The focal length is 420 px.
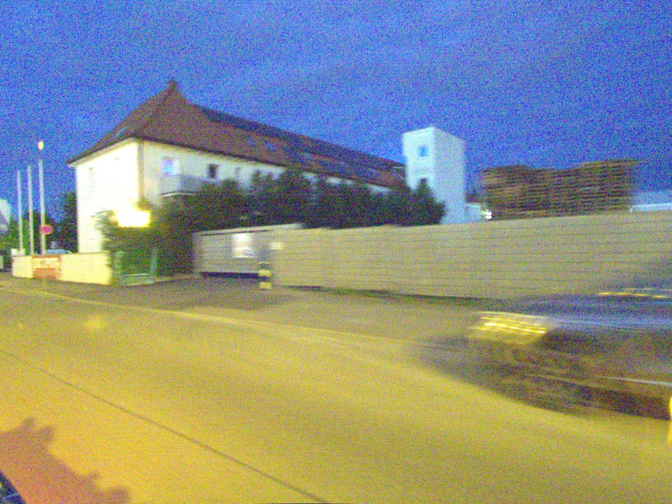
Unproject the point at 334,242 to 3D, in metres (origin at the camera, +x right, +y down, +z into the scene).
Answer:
(-0.06, -0.30, 13.62)

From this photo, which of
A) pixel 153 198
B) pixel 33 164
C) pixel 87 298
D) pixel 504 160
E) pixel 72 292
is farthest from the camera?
pixel 33 164

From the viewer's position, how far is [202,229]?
71.5 ft

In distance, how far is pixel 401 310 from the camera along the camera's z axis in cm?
891

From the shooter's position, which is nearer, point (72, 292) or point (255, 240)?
point (72, 292)

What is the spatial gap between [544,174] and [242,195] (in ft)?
49.9

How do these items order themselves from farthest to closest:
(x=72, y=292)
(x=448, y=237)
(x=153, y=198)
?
1. (x=153, y=198)
2. (x=72, y=292)
3. (x=448, y=237)

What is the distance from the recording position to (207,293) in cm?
1284

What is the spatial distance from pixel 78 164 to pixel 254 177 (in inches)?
483

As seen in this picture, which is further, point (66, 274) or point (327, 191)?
point (327, 191)

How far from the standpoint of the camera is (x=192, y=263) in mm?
21792

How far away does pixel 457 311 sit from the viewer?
8.54m

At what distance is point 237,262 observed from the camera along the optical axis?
64.7 feet

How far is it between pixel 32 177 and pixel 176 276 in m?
16.0

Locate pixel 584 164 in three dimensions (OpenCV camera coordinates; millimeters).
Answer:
(9336, -3217, 16387)

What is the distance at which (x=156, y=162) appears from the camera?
75.0 ft

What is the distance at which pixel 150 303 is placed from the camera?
11.5 m

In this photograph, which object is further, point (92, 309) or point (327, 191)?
point (327, 191)

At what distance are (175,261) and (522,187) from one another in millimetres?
16370

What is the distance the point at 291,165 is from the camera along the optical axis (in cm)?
2889

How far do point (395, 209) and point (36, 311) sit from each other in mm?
31329

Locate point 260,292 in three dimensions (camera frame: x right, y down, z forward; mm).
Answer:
(-2260, 1174, 12401)

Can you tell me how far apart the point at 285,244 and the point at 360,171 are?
25879mm
